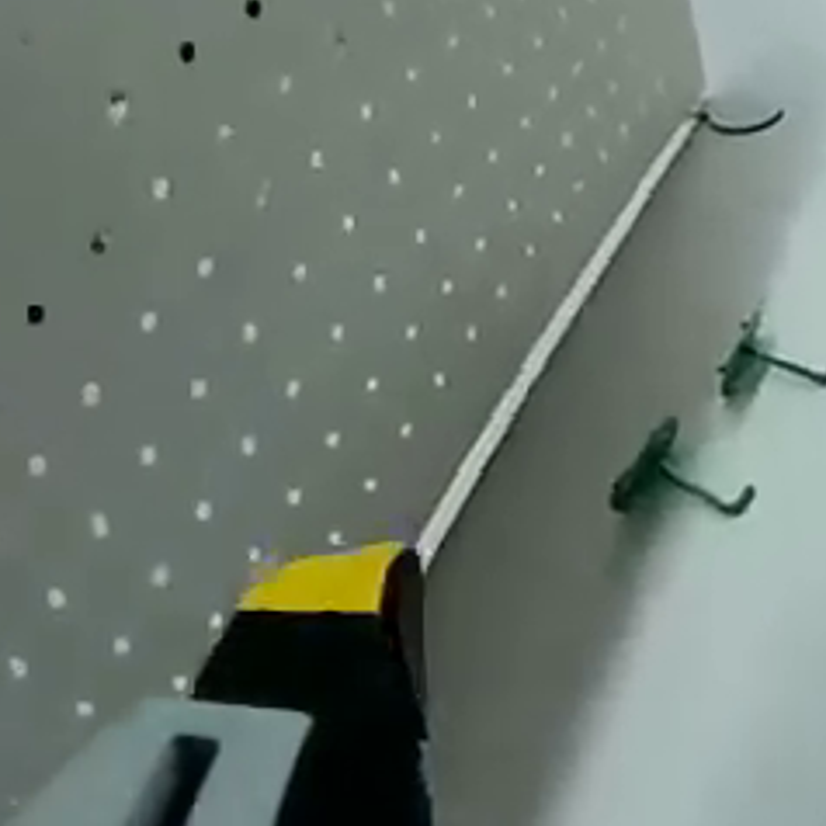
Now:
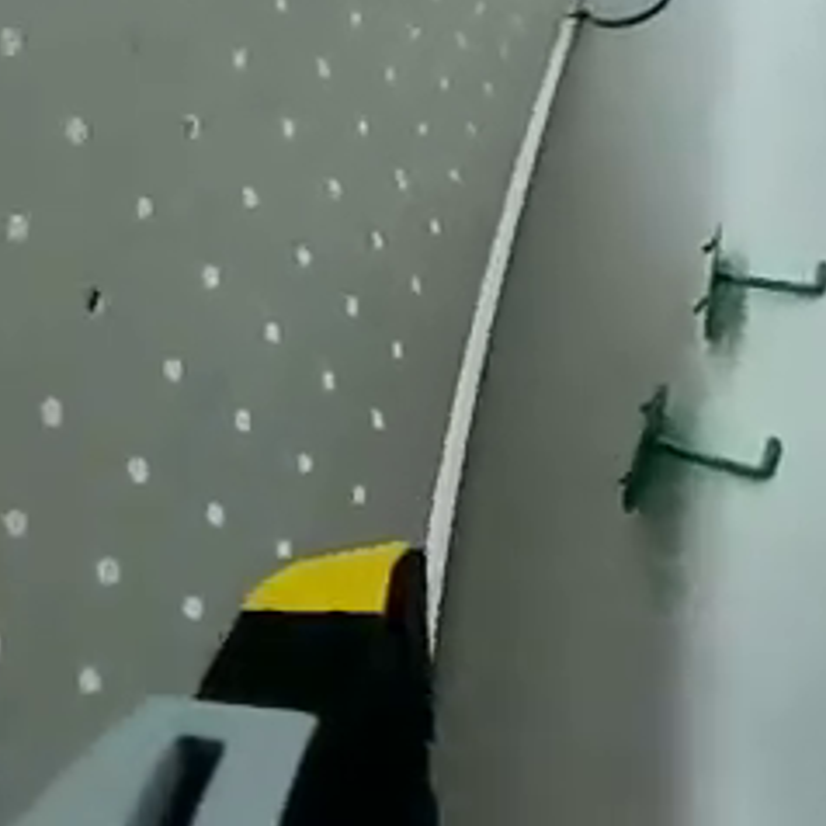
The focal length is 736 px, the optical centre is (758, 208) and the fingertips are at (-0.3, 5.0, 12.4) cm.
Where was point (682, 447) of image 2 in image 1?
[676, 473]
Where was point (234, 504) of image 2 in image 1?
[245, 480]
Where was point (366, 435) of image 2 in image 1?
[391, 438]
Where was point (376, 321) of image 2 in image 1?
[428, 351]
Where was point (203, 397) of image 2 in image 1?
[260, 363]
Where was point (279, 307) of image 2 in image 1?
[348, 313]
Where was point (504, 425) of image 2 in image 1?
[522, 452]
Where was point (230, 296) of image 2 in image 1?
[310, 292]
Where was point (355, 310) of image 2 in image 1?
[413, 336]
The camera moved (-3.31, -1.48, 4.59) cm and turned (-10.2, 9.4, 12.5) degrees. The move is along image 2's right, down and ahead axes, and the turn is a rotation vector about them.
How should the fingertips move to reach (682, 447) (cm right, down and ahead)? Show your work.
Match in image 1: (676, 473)
Lens distortion: too large to triangulate
Depth by eye ≈ 23.1 cm
Right of the camera ≈ -2.5 cm
Down from the camera ≈ 7.8 cm
Offset = (right, down, depth) - fingertips = (-2.5, 7.8, 23.1) - (-0.3, 5.0, 12.4) = (-2.2, 2.8, 10.7) cm
Would the fingertips close on that exact spot? no
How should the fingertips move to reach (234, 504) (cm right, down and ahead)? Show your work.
Match in image 1: (245, 480)
Lens distortion: too large to triangulate
Depth by eye ≈ 13.5 cm
Right of the camera ≈ -12.8 cm
Down from the camera ≈ 7.2 cm
Offset = (right, down, depth) - fingertips = (-12.8, 7.2, 13.5) - (-0.3, 5.0, 12.4) = (-12.5, 2.2, 1.1) cm
Would the fingertips close on that exact spot? no
